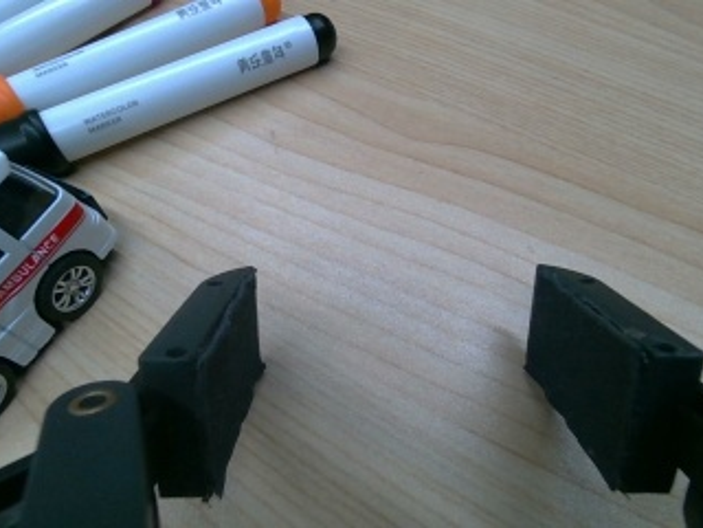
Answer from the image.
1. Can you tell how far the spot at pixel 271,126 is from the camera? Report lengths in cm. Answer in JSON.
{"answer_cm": 14.6}
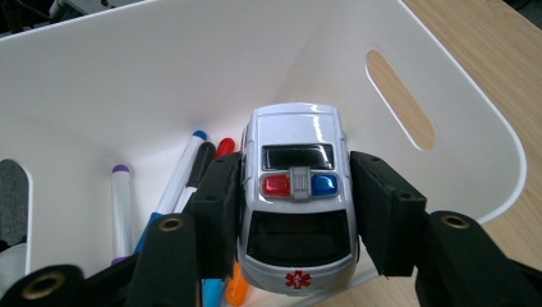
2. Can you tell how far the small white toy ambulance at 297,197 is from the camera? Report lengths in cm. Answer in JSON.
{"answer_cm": 8.2}
